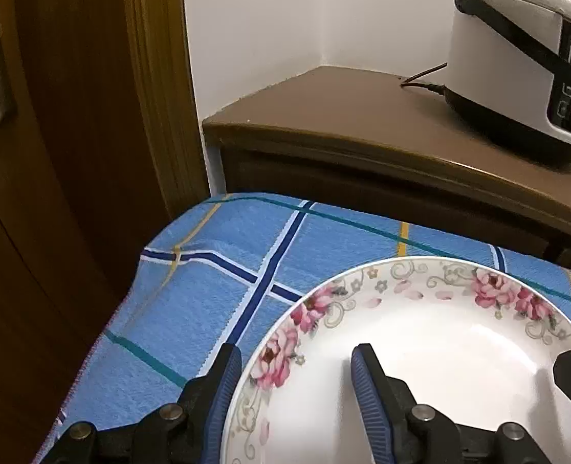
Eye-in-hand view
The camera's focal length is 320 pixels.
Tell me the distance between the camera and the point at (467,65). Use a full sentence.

The camera sees the point at (467,65) at a depth of 26.2cm.

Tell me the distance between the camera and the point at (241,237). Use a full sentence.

The camera sees the point at (241,237) at a depth of 22.1cm.

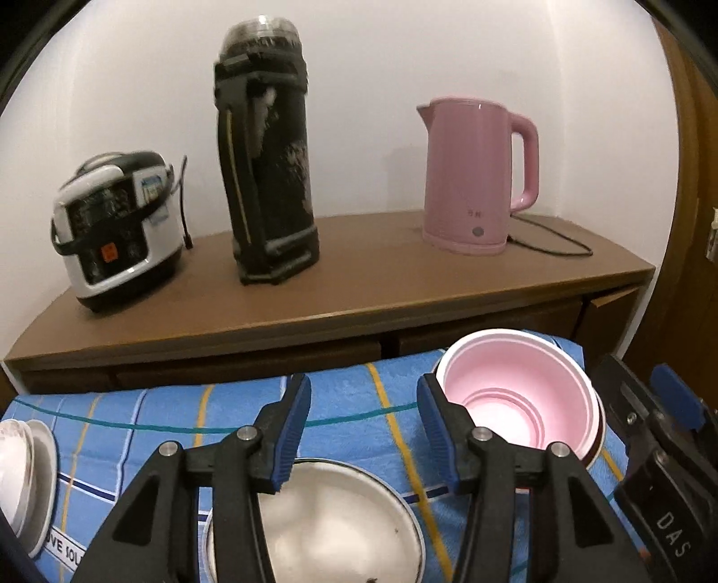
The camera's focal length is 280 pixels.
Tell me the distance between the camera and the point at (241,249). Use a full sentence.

The camera sees the point at (241,249) at a depth of 28.4cm.

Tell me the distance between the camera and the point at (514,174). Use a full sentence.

The camera sees the point at (514,174) at a depth of 61.5cm.

